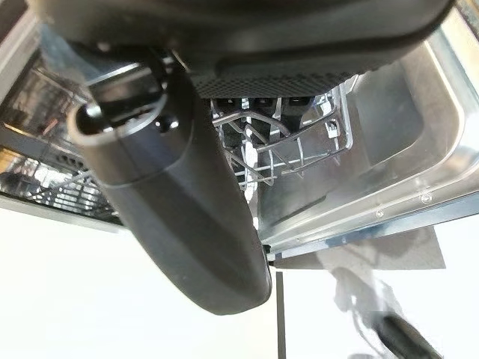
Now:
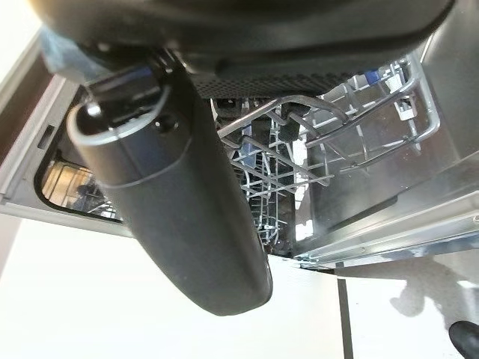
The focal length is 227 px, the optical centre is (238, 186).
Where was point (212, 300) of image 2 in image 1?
on the gripper
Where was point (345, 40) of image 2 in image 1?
on the gripper
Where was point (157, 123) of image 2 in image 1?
on the gripper
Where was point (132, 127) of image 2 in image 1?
on the gripper
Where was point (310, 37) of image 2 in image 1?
on the gripper
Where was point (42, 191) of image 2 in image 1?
out of view
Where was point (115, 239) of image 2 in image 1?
[59, 226]
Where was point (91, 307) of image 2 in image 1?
[31, 293]
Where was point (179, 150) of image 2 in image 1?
on the gripper
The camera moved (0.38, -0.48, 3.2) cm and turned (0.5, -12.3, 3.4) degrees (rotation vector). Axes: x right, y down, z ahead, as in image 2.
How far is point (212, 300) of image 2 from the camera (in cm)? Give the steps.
In image 1: it moves with the camera, so can't triangulate
Estimated depth ≈ 7.6 cm
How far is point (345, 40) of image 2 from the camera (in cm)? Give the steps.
In image 1: it moves with the camera, so can't triangulate
Estimated depth ≈ 4.6 cm
